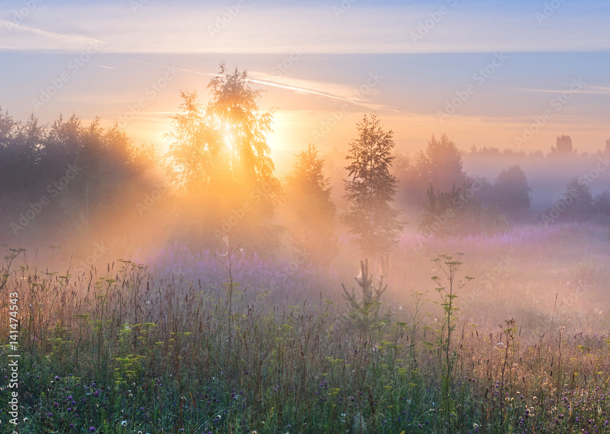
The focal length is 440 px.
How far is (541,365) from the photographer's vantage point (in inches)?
257

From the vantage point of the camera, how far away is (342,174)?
7594 cm

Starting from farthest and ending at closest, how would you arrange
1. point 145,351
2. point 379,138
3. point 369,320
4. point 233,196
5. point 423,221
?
point 423,221, point 233,196, point 379,138, point 369,320, point 145,351

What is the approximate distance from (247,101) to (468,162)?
220ft

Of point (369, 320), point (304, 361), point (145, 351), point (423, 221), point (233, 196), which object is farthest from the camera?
point (423, 221)

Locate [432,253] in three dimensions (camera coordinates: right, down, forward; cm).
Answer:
(611, 176, 2105)

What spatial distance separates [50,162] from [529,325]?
22.6m

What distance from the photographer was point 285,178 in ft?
61.9

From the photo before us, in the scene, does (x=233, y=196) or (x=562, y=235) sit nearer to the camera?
(x=233, y=196)

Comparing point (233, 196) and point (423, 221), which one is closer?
point (233, 196)

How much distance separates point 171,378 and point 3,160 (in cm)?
2267

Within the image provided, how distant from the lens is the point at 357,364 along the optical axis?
17.3ft

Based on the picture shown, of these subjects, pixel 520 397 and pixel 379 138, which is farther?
pixel 379 138

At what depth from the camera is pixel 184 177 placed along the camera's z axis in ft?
61.6

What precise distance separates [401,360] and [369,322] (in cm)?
304

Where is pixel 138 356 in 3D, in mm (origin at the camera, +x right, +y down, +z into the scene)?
(-1746, 1467, 4602)

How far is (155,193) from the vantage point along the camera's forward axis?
23.2 metres

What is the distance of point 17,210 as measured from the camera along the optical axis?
2177cm

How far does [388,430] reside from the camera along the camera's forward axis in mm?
4324

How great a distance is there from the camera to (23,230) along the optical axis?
21656 millimetres

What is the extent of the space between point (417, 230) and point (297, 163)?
13357 millimetres

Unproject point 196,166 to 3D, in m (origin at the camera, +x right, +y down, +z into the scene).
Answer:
(-4.57, -2.14, 18.48)

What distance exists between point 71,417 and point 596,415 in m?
5.46
